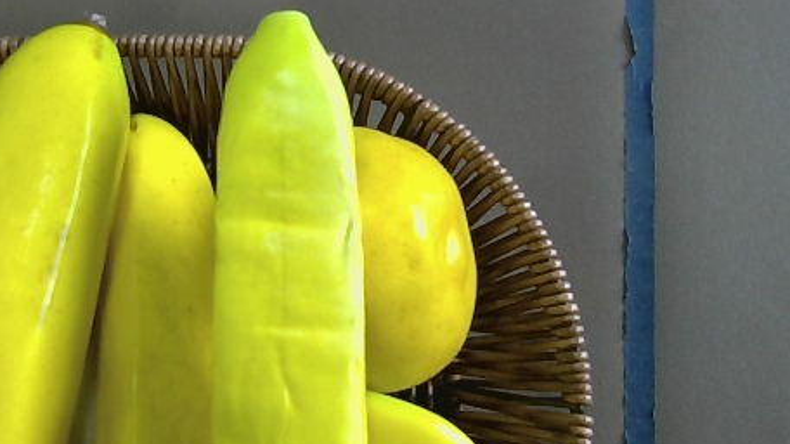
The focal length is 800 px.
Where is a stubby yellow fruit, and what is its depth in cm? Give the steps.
Location: (420, 254)
Edges: (412, 145), (424, 381)
Span in pixels = √((424 − 412)² + (381 − 145)²) = 236 px
Physical span ≈ 6.7 cm
Distance from the camera = focal length × physical span ÷ span in pixels = 800 × 6.7 ÷ 236 = 22.7 cm
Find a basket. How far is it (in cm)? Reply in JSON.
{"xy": [515, 389], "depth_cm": 25.9}
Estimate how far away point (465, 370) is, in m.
0.273
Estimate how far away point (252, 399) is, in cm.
17.0
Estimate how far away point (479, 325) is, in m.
0.268
